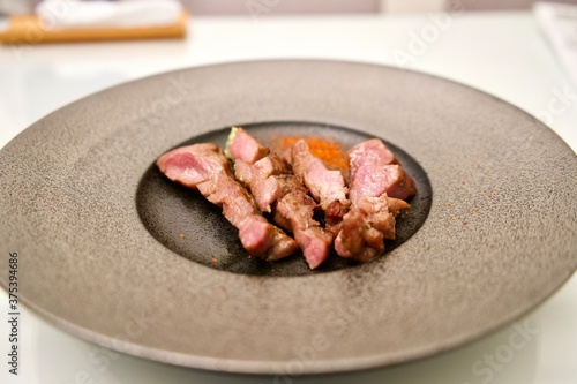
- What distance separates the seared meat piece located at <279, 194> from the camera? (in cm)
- approximately 38 cm
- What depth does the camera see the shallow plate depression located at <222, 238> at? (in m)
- approximately 0.37 m
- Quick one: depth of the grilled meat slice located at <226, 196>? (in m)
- approximately 0.38 m
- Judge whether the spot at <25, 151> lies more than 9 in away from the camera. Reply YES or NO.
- YES
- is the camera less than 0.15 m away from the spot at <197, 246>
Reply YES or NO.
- NO
